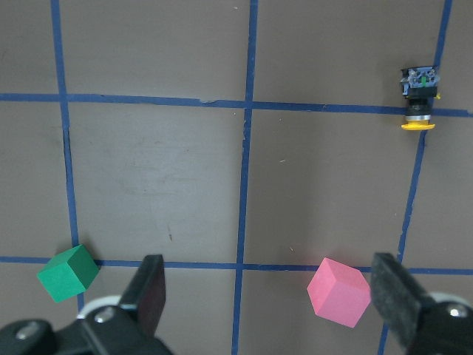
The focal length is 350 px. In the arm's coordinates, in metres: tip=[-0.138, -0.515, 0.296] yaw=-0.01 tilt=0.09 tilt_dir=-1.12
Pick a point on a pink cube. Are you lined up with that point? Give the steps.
Pink cube: at (338, 288)
Spot straight below the gripper: (247, 139)
Error right in the picture ≈ 0.116 m
Error up in the picture ≈ -0.190 m
Picture right, in the arm's axes = (cos(yaw), sin(yaw)) = (cos(-0.01), sin(-0.01)) = (1.000, -0.010)
Picture up, in the arm's axes = (-sin(yaw), cos(yaw)) = (0.010, 1.000)
Move = error right × picture right + error up × picture up = 0.116 × (1.000, -0.010) + (-0.190) × (0.010, 1.000) = (0.114, -0.191) m
New position = tip + move = (-0.138, -0.515) + (0.114, -0.191) = (-0.024, -0.706) m
Length of the move = √(0.114² + (-0.191)²) = 0.222 m
Lined up (within 0.02 m)? 0.222 ≥ 0.02, so no
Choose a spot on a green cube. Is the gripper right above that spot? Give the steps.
Green cube: at (69, 273)
Spot straight below the gripper: (247, 139)
Error right in the picture ≈ -0.237 m
Error up in the picture ≈ -0.163 m
Picture right, in the arm's axes = (cos(yaw), sin(yaw)) = (cos(-0.01), sin(-0.01)) = (1.000, -0.010)
Picture up, in the arm's axes = (-sin(yaw), cos(yaw)) = (0.010, 1.000)
Move = error right × picture right + error up × picture up = -0.237 × (1.000, -0.010) + (-0.163) × (0.010, 1.000) = (-0.239, -0.161) m
New position = tip + move = (-0.138, -0.515) + (-0.239, -0.161) = (-0.377, -0.676) m
Length of the move = √((-0.239)² + (-0.161)²) = 0.288 m
Lined up (within 0.02 m)? 0.288 ≥ 0.02, so no
